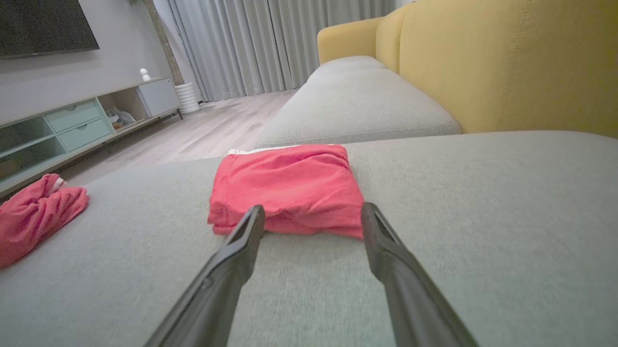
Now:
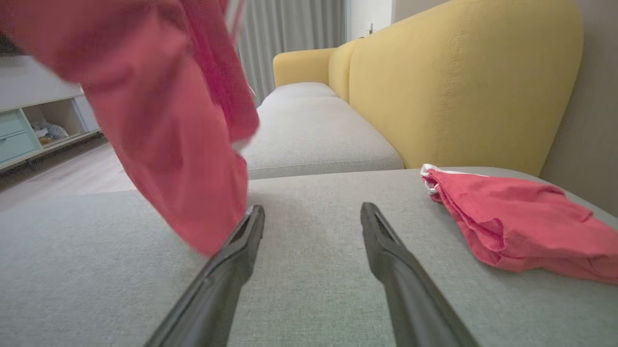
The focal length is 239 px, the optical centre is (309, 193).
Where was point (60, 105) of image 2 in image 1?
[127, 93]
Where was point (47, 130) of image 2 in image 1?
[118, 116]
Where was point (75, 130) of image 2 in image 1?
[140, 116]
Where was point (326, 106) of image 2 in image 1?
[375, 78]
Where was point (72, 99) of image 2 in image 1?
[137, 87]
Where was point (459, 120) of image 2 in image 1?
[529, 79]
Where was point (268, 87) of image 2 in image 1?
[312, 66]
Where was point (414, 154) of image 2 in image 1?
[474, 120]
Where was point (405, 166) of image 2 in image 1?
[463, 131]
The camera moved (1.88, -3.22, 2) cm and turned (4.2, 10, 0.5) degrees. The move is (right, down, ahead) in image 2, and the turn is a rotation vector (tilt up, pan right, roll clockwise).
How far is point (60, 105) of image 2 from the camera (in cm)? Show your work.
Same point in image 1: (127, 93)
Lens distortion: too large to triangulate
Estimated depth ≈ 201.8 cm
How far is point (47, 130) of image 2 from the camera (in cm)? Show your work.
Same point in image 1: (118, 116)
Lens distortion: too large to triangulate
Estimated depth ≈ 194.1 cm
